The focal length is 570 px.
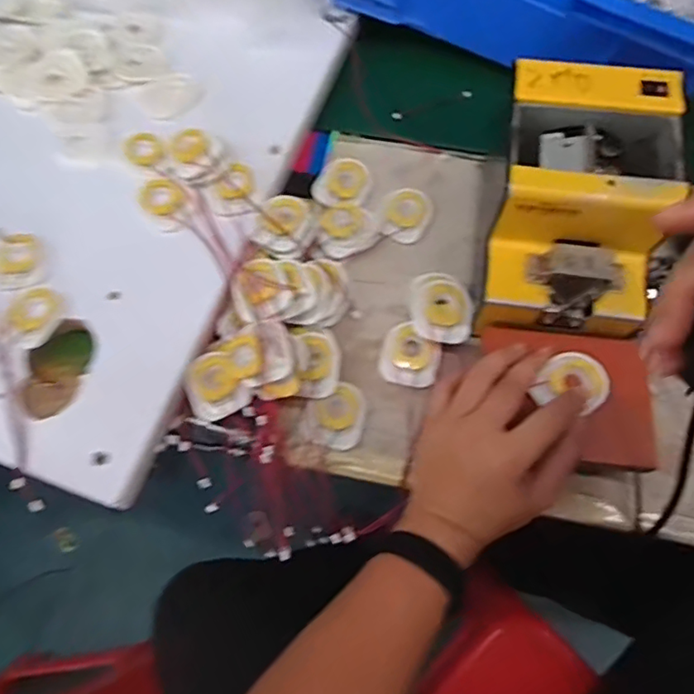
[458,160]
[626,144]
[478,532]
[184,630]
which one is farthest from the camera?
[184,630]

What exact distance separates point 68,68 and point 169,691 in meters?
0.68

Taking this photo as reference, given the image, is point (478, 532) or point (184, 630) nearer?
point (478, 532)

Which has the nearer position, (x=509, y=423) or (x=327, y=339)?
(x=509, y=423)

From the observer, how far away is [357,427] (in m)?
0.48

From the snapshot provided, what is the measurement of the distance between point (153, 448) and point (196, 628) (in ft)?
1.05

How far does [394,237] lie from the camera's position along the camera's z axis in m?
0.55

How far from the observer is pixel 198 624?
0.68 metres

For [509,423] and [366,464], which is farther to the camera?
[366,464]

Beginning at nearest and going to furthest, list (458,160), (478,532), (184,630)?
(478,532) → (458,160) → (184,630)

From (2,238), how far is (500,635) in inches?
25.08

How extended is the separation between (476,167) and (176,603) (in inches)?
23.25

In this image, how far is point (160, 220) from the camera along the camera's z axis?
0.52 meters

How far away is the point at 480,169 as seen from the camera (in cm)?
56.3

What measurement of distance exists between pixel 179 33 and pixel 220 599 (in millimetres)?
664

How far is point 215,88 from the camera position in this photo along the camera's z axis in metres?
0.64

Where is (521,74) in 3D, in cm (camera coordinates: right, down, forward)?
(13.3, -20.8, 43.1)

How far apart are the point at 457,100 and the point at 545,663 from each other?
23.36 inches

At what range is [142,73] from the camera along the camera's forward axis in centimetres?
58.6

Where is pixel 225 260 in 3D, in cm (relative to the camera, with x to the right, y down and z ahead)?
(-11.0, -7.8, 50.8)

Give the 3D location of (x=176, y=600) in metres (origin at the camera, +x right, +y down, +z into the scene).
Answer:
(-0.200, 0.298, 0.666)

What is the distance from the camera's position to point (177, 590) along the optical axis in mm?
671

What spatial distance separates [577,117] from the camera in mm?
432
